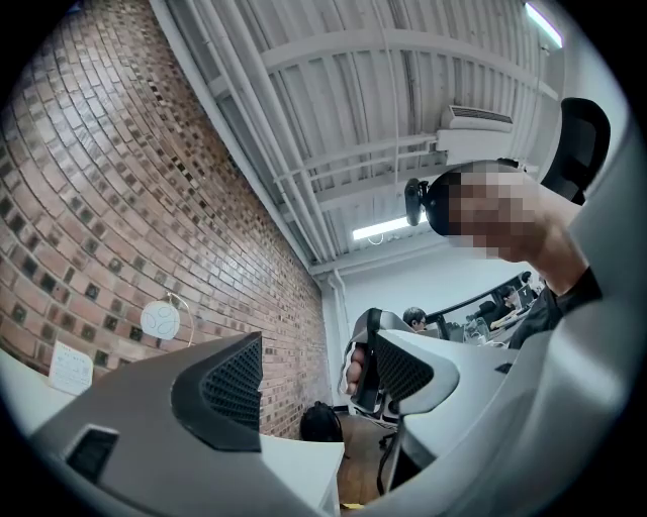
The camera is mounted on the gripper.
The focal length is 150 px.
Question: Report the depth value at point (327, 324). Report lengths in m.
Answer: About 2.88 m.

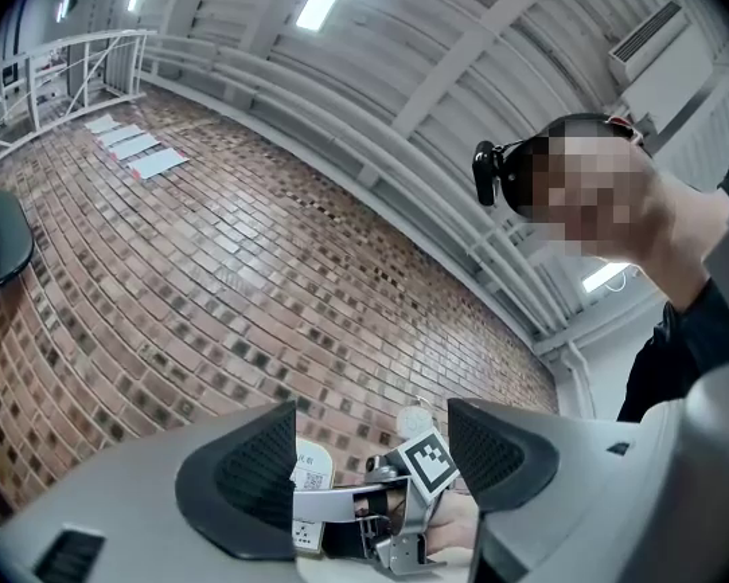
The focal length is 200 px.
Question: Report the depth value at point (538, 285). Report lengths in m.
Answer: About 1.64 m.

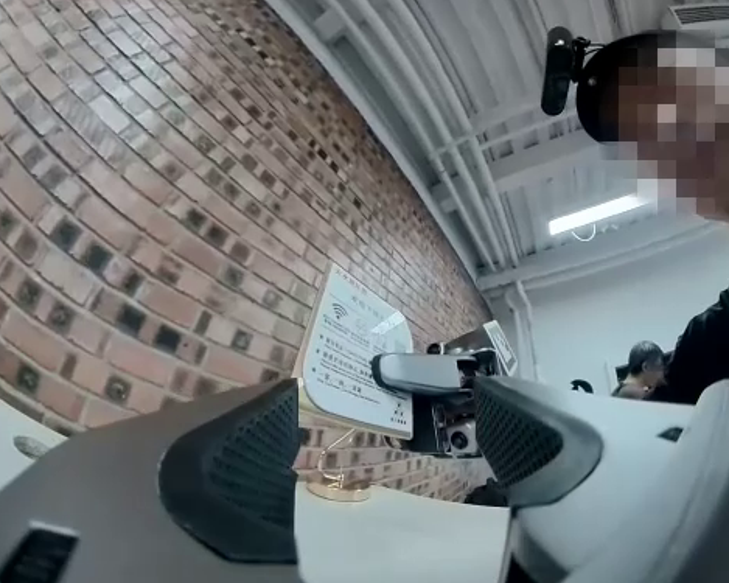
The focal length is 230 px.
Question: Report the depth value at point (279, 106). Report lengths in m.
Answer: About 0.67 m.

